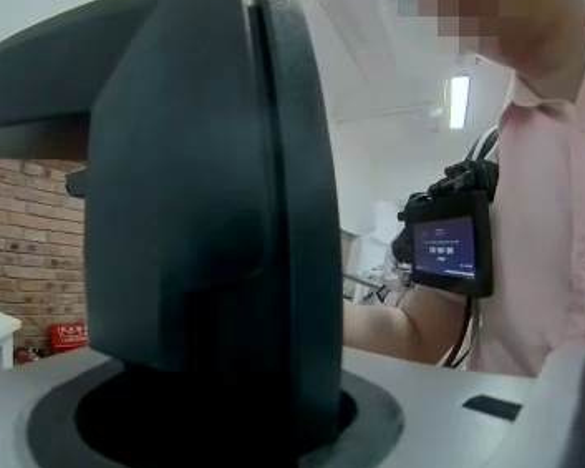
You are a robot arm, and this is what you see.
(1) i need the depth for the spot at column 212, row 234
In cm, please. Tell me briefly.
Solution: That's 6.0 centimetres.
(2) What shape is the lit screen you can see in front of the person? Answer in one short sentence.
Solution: The lit screen is roughly rectangular.
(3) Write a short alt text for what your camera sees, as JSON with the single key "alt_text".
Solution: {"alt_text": "A large black device part fills the foreground, with a person in a pink top and a small lit screen behind it and a brick wall to the left."}
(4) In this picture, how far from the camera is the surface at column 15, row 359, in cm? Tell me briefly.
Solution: 62.2 centimetres, roughly.
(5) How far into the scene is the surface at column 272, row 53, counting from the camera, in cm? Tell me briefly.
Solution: Its depth is about 6.3 centimetres.
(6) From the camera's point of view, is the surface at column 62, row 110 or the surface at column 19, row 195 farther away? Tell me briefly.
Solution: The surface at column 19, row 195 lies farther out.
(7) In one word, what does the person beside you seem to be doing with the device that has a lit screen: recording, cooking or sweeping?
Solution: Recording
